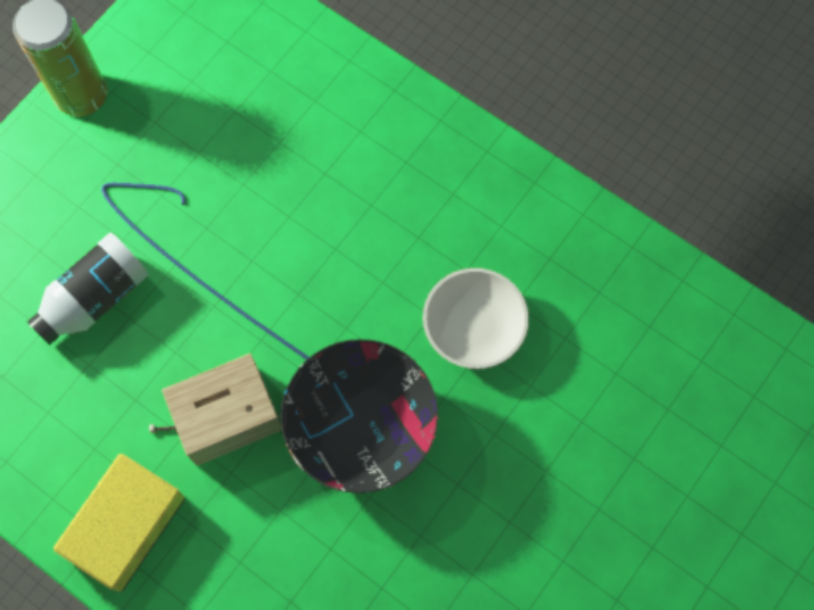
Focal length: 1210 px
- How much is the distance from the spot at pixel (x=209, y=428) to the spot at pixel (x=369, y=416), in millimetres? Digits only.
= 142
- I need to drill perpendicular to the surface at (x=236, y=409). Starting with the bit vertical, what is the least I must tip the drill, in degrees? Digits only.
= 0
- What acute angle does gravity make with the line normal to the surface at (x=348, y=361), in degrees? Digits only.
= 56
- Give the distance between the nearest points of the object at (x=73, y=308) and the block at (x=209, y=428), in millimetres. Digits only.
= 99
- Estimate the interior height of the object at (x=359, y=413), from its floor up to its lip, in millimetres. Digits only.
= 49
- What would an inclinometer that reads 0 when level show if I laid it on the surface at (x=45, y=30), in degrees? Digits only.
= 0
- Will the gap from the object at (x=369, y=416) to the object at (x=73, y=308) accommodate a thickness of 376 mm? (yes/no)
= No
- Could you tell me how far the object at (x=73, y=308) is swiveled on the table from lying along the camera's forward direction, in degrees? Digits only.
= 46
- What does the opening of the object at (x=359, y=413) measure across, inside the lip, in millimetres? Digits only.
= 131
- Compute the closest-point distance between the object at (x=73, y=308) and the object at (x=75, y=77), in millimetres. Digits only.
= 140
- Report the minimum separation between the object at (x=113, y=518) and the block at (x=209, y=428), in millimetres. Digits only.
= 27
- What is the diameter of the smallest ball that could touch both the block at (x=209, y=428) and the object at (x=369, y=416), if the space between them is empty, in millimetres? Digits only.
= 5
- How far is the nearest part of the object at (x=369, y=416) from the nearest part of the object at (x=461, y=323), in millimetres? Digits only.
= 31
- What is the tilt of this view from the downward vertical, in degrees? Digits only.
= 19
